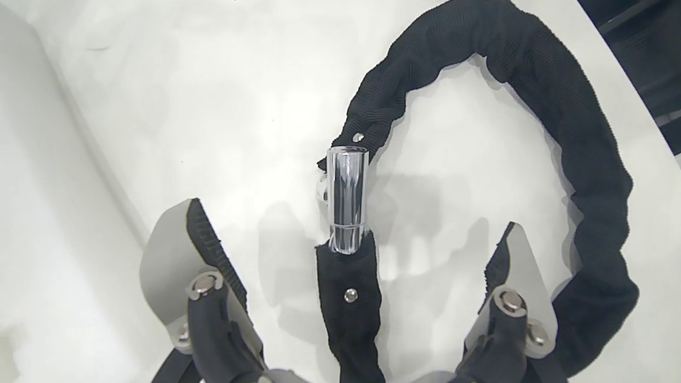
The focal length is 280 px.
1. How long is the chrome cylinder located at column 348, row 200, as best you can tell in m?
Maybe 0.050 m.
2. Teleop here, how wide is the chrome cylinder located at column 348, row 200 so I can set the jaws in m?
Around 0.018 m across.
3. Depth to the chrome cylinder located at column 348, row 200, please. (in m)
Close to 0.126 m.
